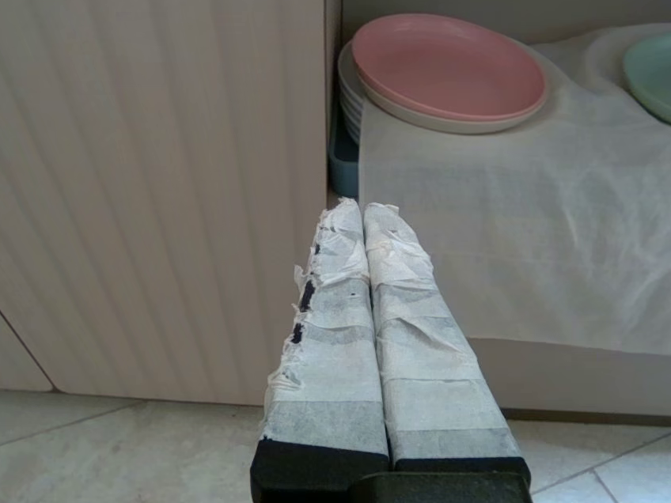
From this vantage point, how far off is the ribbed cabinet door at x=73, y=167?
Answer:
445 mm.
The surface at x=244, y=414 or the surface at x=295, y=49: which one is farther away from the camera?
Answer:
The surface at x=244, y=414.
